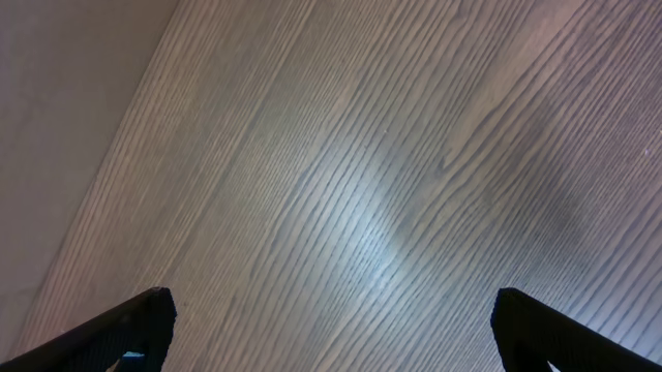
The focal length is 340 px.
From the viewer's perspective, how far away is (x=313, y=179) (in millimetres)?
364

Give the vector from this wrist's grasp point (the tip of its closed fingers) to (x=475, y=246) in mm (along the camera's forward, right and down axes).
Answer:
(225, 141, 24)

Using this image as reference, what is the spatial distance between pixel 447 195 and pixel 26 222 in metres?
0.493

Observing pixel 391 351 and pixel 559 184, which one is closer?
pixel 559 184

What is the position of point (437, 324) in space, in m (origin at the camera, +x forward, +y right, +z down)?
(0.328, 0.107, 0.138)

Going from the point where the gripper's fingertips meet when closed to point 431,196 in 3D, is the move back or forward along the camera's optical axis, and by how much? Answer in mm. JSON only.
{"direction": "forward", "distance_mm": 237}

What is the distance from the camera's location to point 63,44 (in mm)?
346

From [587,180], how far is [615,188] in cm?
2.3

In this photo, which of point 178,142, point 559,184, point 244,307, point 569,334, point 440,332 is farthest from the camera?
point 178,142

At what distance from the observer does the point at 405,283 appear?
13.25 inches

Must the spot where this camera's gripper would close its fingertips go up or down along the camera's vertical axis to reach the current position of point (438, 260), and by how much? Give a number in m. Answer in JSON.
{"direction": "down", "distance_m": 0.040}

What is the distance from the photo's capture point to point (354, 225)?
35.2cm

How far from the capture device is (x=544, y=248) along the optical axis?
30.4cm

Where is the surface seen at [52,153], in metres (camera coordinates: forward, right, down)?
(0.390, -0.323, -0.037)

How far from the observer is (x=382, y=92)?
0.346 meters

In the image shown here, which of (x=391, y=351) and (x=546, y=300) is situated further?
(x=391, y=351)

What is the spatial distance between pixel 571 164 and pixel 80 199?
0.574m

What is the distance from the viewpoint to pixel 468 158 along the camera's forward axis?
32.3 cm

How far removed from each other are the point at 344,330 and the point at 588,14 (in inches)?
14.86

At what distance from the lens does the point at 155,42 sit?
0.420m

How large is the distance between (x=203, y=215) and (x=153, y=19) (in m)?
0.248

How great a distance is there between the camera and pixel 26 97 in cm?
34.1

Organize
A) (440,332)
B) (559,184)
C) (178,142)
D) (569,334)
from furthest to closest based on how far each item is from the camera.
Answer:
1. (178,142)
2. (440,332)
3. (559,184)
4. (569,334)

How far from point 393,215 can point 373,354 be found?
0.478ft

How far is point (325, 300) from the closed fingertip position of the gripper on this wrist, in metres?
0.279

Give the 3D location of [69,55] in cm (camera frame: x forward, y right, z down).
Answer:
(35.5, -27.6, -13.9)

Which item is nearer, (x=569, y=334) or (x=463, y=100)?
(x=569, y=334)
